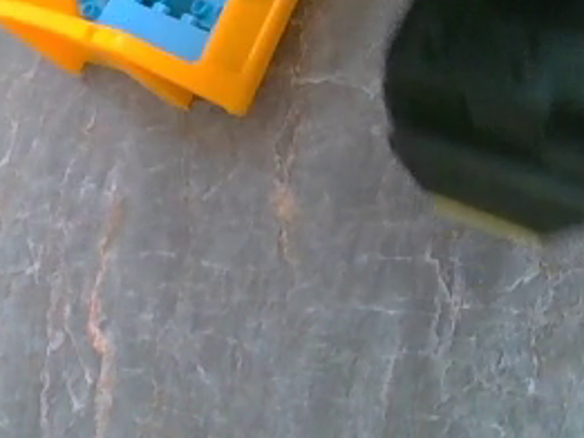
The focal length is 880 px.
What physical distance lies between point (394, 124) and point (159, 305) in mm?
196

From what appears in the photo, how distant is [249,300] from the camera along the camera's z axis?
388 mm

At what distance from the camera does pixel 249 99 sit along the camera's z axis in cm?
39.6

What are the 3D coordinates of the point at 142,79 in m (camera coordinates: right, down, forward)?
(-0.072, -0.067, 0.415)

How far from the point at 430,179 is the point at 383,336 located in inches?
4.17

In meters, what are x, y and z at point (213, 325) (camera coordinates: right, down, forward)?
(-0.035, 0.047, 0.393)

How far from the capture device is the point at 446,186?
26.3 centimetres

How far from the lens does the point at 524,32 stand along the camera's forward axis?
21.5 centimetres

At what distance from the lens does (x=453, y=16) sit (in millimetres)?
221

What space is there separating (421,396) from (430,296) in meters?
0.038

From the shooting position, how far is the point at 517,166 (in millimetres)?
240

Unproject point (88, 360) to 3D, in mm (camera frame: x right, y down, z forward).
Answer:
(-98, 69, 420)

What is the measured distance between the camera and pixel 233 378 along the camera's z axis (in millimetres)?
378

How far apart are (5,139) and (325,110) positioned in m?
0.215

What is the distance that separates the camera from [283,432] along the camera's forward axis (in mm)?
359

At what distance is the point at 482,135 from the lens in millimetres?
235
